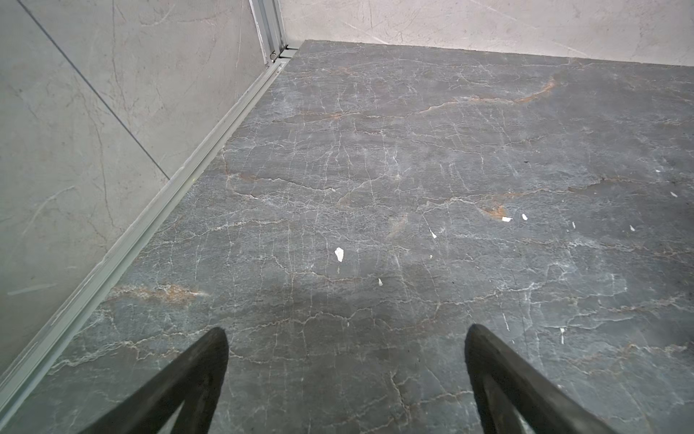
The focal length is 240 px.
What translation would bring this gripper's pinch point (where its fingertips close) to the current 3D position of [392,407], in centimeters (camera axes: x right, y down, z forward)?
(2.4, 4.7, 3.2)

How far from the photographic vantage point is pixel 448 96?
0.28 m

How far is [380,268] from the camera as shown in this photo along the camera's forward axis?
169mm

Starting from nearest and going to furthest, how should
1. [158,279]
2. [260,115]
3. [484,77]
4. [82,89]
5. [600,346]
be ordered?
[600,346], [158,279], [82,89], [260,115], [484,77]

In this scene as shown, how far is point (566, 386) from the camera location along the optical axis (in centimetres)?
12.8

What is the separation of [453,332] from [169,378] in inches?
5.49

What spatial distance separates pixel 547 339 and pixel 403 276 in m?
0.09

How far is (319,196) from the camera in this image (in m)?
0.21

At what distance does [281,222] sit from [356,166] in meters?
0.08

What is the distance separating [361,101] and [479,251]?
0.20 meters

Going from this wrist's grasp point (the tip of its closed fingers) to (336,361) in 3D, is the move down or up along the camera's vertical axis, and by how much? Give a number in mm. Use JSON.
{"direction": "down", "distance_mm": 32}

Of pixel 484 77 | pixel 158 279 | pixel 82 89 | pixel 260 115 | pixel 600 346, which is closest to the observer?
pixel 600 346

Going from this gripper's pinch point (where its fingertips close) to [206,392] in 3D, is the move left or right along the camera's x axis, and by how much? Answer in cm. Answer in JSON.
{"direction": "left", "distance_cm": 4.7}

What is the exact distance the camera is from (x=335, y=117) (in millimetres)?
269

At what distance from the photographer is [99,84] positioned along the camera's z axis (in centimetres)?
20.9

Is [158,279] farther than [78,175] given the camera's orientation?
No

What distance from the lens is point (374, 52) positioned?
35.2cm

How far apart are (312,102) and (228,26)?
182 millimetres

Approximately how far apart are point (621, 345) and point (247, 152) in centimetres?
30.3

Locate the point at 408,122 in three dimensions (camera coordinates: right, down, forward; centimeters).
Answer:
(6.5, -8.3, 25.8)

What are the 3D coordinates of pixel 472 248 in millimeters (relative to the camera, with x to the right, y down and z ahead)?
(90, 29, 174)

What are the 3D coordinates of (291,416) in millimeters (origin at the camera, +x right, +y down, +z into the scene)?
(-29, 102, 125)

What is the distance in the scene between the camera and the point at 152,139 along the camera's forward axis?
26.3cm

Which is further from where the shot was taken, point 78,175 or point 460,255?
point 78,175

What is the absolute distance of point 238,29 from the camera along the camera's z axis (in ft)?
1.17

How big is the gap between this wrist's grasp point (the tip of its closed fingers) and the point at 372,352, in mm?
56
